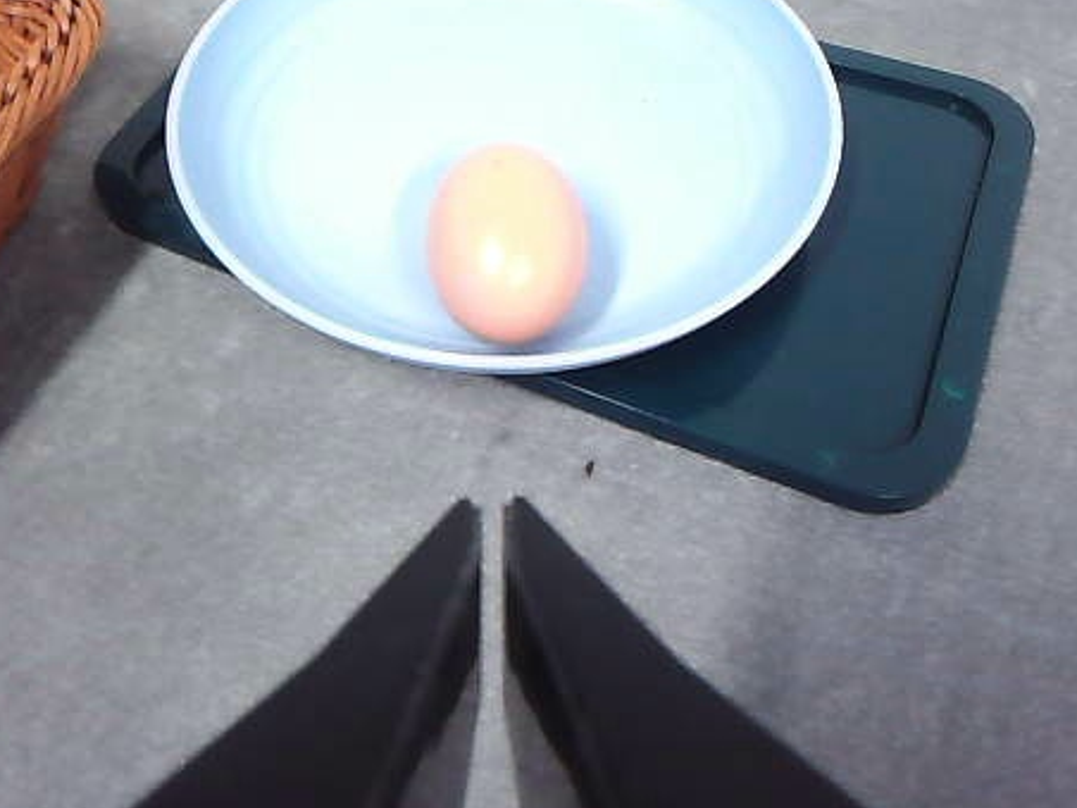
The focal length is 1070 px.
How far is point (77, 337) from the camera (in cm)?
31.0
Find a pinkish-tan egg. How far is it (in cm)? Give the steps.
Pixel: (506, 215)
Opposite edges: (508, 146), (508, 344)
Size in pixels = 344 - 146 = 198 px
Actual size ≈ 5.3 cm
Distance from the camera = focal length · actual size / size in pixels = 1070 · 5.3 / 198 = 28.6 cm
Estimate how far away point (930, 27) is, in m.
0.387
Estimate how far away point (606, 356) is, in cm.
26.3
